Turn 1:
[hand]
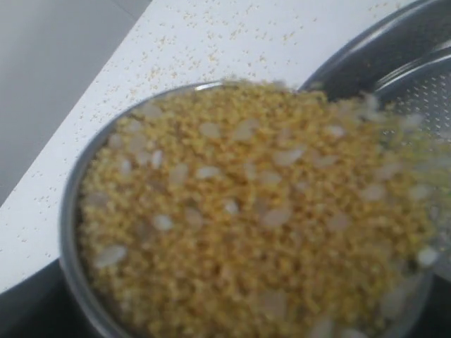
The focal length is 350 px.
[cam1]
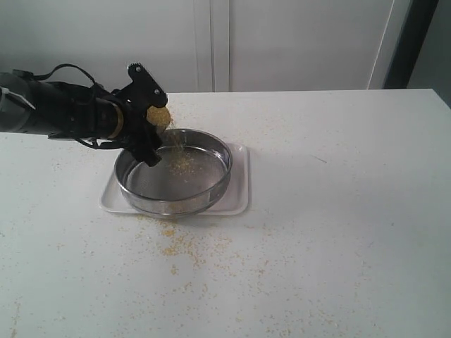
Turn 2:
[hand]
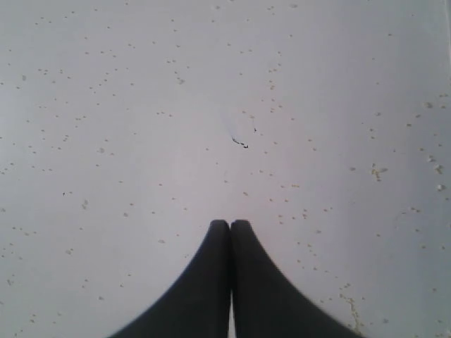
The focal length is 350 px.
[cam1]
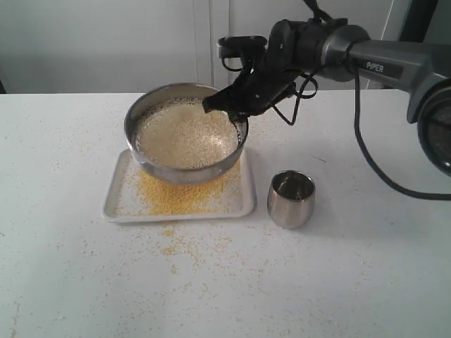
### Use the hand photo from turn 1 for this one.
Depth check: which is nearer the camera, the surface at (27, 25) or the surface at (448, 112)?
the surface at (448, 112)

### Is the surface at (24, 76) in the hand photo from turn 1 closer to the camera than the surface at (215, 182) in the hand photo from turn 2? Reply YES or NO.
NO

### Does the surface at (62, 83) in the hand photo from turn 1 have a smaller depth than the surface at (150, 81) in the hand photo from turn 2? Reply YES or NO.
NO

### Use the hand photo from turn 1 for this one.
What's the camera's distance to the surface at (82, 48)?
about 31.0 inches

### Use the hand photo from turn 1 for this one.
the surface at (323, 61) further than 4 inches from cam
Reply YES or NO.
YES

